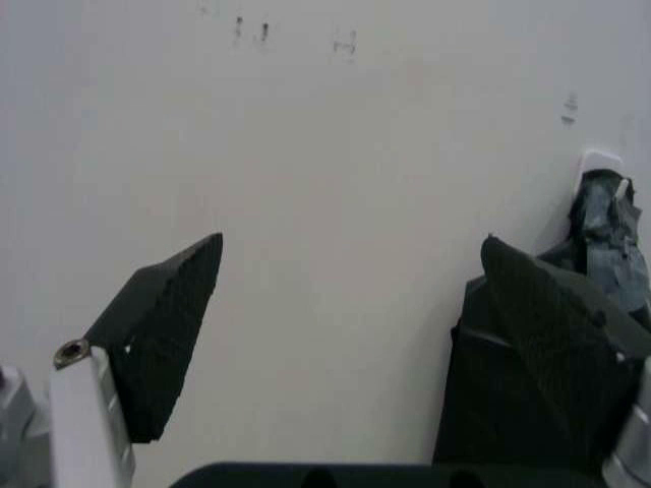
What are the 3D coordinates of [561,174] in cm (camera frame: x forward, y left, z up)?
(41.8, -30.3, 6.8)

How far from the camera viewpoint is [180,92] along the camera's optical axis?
38.6cm

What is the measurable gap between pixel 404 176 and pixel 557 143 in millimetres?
198

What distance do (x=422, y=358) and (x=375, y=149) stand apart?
0.21m

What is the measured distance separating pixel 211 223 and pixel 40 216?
0.658 ft

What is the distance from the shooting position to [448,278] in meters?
0.42

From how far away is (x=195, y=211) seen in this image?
400 millimetres

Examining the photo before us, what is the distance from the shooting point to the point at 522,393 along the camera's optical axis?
0.39 meters

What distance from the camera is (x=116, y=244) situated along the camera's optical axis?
398 mm

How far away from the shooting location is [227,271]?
0.41m

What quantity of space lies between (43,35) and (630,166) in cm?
71.6

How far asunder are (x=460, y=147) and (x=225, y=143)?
0.941 ft

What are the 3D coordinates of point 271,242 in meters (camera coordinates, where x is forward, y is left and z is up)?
(0.408, 0.064, 0.003)

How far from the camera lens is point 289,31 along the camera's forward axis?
38.6 centimetres

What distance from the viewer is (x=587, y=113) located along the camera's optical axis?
41.1 centimetres

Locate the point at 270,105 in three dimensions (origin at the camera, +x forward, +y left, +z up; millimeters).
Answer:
(393, 63, 125)

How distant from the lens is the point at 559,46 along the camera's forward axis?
1.320 feet

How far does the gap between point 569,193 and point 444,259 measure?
173mm
